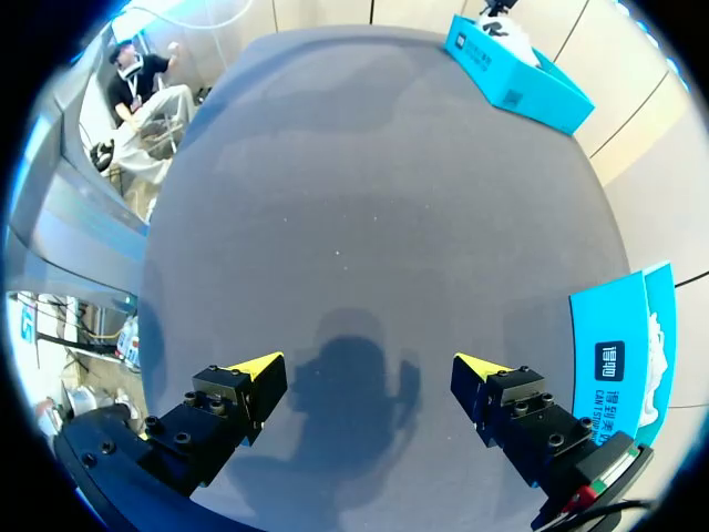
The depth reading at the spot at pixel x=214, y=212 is 253 mm.
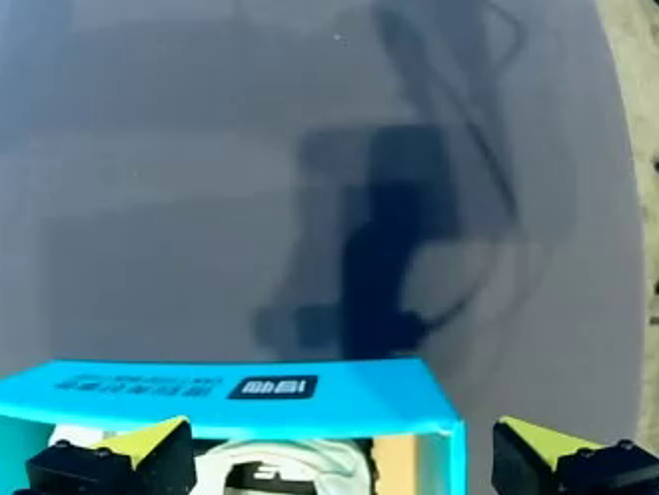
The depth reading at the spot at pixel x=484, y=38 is 345 mm.
